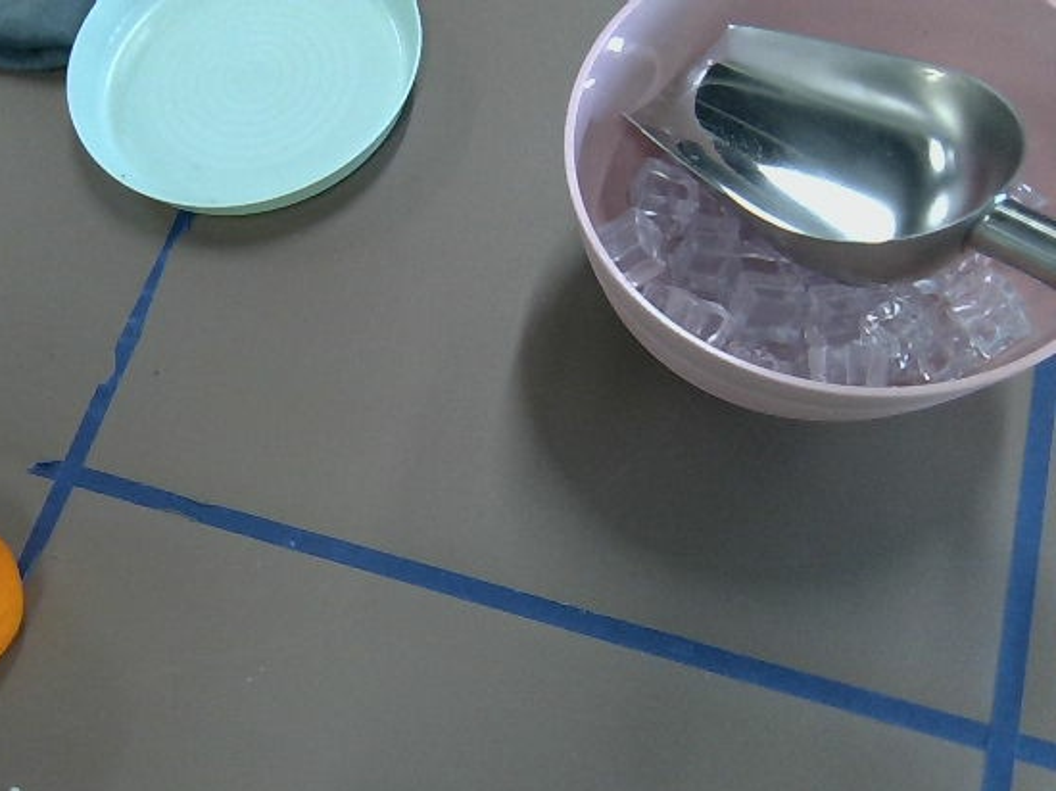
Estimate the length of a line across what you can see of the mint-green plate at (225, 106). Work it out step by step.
Physical size ≈ 17.3 cm
Edges: (70, 107), (402, 107)
Size in pixels = 402 - 70 = 332 px
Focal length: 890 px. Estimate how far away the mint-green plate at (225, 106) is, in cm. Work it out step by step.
Depth = focal length * physical size / size in pixels = 890 * 17.3 / 332 = 46.4 cm
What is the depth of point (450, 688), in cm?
35.8
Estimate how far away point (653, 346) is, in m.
0.338
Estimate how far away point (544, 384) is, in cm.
39.7
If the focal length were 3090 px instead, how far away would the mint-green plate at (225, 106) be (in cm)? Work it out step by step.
Depth = focal length * physical size / size in pixels = 3090 * 17.3 / 332 = 161.0 cm
